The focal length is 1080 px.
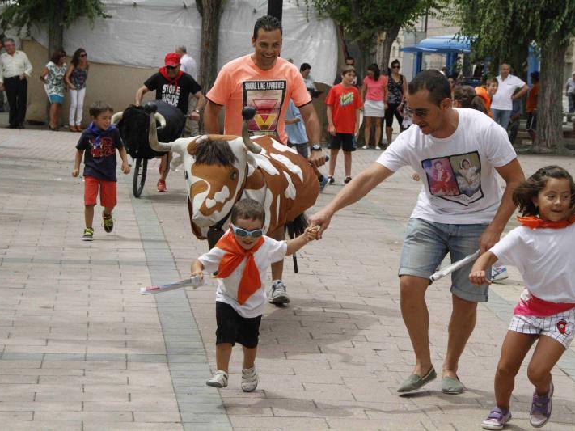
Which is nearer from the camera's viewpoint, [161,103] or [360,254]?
[360,254]

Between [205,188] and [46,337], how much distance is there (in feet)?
4.46

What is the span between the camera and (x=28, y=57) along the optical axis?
77.5 ft

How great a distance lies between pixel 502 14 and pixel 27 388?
18782 millimetres

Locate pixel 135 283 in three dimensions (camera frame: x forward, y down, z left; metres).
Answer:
(8.46, 0.53, 1.20)

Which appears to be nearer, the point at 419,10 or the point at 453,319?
the point at 453,319

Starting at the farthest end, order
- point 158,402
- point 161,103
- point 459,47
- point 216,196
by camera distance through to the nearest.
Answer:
point 459,47
point 161,103
point 216,196
point 158,402

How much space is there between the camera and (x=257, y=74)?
7.77 meters

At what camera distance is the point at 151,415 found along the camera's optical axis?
17.3ft

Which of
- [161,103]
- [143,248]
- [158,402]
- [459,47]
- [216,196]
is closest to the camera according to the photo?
[158,402]

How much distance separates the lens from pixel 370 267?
382 inches

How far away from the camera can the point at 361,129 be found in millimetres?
23610

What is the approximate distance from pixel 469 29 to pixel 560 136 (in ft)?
10.2

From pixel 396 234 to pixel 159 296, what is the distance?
4353 millimetres

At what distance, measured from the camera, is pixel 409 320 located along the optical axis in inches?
231

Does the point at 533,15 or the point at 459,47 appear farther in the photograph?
the point at 459,47

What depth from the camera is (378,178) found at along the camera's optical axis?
585cm

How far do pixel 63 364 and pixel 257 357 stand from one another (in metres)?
1.17

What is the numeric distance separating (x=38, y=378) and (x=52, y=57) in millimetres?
17221

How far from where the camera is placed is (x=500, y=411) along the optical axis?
5.30m

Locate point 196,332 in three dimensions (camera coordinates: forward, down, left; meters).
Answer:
(6.98, 0.76, 0.59)

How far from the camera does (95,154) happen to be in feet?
34.6

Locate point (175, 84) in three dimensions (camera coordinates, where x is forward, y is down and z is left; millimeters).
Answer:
(14015, -1706, 1453)
